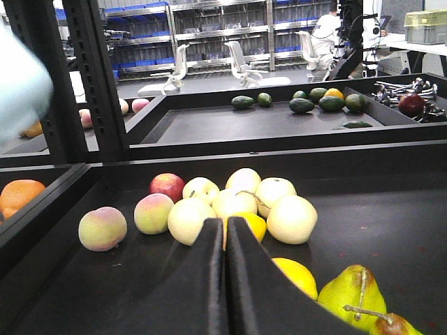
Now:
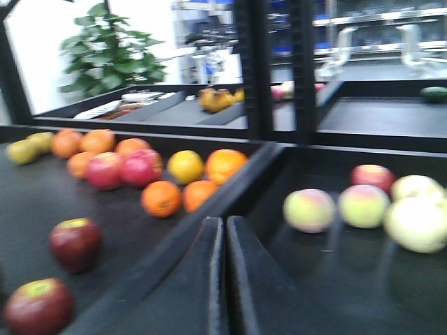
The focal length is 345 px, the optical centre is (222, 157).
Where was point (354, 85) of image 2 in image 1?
[176, 99]
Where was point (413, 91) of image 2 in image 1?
[227, 100]
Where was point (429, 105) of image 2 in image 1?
[235, 112]
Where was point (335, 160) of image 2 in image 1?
[140, 174]
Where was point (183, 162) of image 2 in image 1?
out of view
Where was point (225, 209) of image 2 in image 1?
[0, 249]
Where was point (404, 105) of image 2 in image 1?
[217, 114]
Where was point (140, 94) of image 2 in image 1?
out of view
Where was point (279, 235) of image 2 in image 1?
[73, 260]
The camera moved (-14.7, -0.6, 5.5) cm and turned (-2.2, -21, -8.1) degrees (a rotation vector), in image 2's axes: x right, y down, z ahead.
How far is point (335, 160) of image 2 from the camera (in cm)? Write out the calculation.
In image 1: (140, 174)
Lens distortion: small
Corrected for the turn = (140, 174) rotated by (2.2, 21, 8.1) degrees = (267, 158)
Parallax in x = 267 - 335 = -68 px
Pixels from centre = 267 - 222 = 45 px
Depth = (focal length * move right - pixels from centre * move ahead) / parallax = (345 * (-14.7) - 45 * 5.5) / (-68) = (-5071.5 - 247.5) / (-68) = -5319 / (-68) = 78.2 cm
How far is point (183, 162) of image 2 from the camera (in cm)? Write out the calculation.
In image 1: out of view, so can't triangulate
Estimated depth ≈ 81.6 cm
